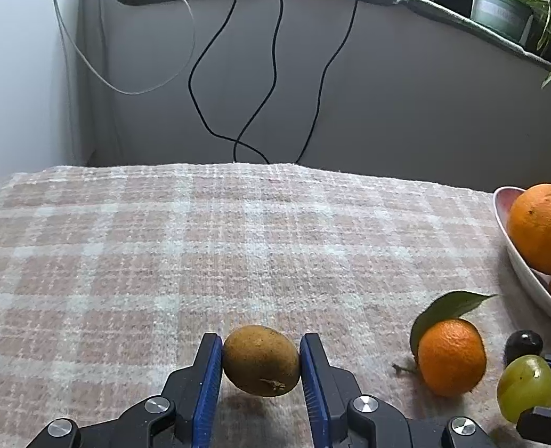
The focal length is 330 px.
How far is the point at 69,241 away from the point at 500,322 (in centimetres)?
28.0

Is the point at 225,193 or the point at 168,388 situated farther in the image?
the point at 225,193

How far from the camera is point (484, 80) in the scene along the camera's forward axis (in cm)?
50.1

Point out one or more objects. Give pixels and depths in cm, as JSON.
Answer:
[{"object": "small brown fruit", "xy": [261, 360], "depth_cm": 10.4}, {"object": "leafy tangerine", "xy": [452, 358], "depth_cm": 11.7}, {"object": "checked cloth", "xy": [108, 251], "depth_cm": 16.9}]

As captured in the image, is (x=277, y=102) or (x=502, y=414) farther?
(x=277, y=102)

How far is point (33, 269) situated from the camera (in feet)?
0.489

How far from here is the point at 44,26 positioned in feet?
0.833

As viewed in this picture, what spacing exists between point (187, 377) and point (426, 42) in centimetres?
58.2

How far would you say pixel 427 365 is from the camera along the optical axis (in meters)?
0.124

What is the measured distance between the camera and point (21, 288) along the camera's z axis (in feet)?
0.454

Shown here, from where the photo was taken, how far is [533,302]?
19.2 centimetres

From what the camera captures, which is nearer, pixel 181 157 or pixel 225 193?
pixel 225 193

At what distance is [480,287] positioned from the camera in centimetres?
19.5

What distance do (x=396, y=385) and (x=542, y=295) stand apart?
0.124 metres

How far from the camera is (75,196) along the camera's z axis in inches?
7.84

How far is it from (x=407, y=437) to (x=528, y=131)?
2.689 ft

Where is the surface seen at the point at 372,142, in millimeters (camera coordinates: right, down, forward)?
(178, -153, 574)

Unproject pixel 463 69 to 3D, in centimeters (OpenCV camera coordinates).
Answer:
(34.7, -29.5, 48.6)
